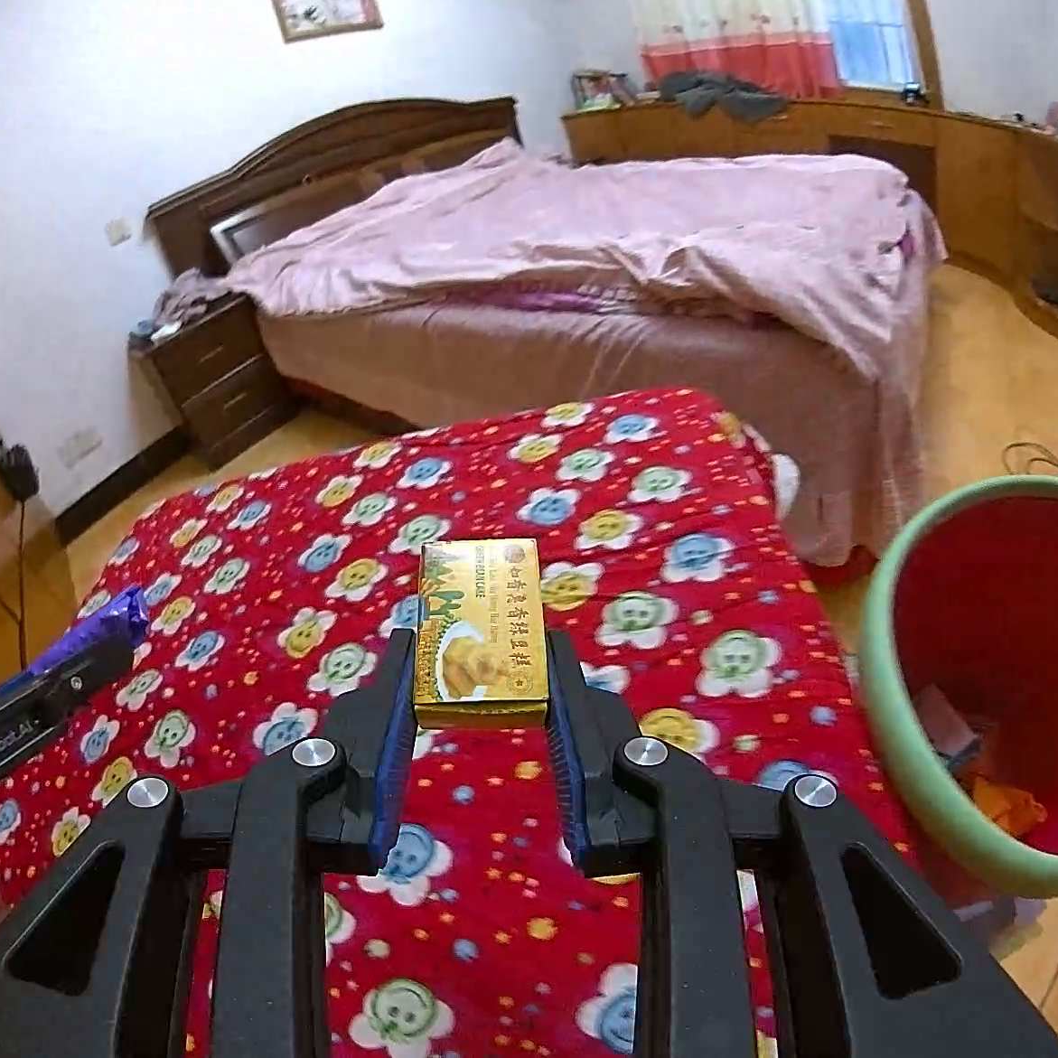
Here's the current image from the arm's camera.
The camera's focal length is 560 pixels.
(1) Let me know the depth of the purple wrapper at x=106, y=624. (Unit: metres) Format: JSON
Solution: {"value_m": 0.19}
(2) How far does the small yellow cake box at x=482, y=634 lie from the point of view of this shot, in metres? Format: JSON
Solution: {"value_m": 0.11}
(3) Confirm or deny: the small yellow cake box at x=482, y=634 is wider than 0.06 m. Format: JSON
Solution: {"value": false}
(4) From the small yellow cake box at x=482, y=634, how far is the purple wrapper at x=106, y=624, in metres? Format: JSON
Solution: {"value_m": 0.18}
